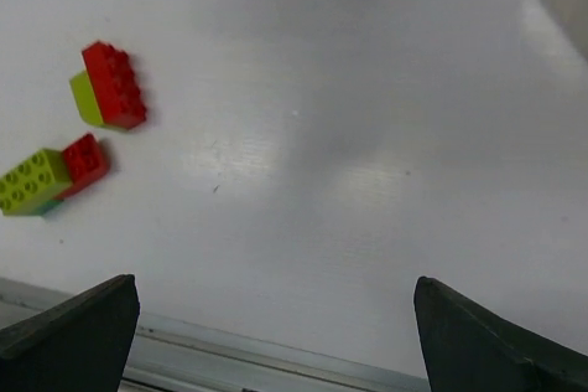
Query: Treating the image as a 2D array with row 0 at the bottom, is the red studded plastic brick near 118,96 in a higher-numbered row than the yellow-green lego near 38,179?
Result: yes
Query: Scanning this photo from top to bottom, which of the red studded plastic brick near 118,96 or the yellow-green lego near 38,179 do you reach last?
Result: the yellow-green lego
